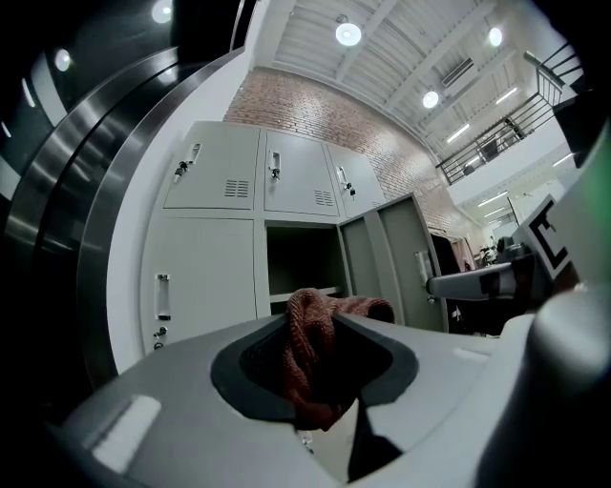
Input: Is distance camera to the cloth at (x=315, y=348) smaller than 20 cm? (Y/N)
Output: Y.
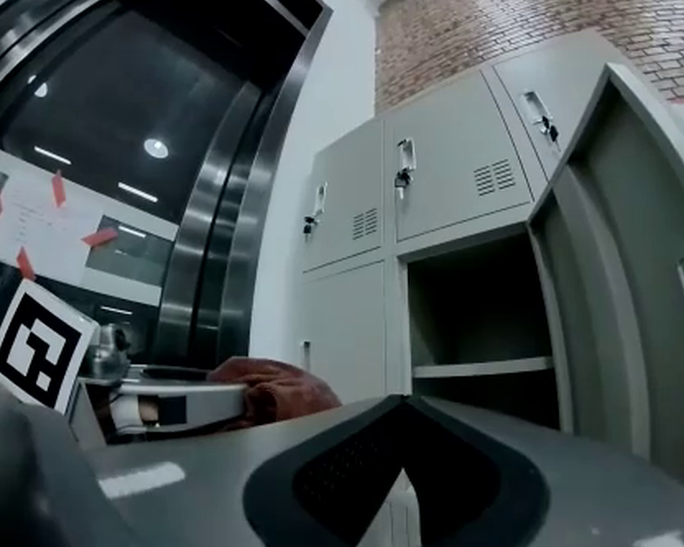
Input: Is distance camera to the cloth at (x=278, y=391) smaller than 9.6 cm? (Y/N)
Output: N.
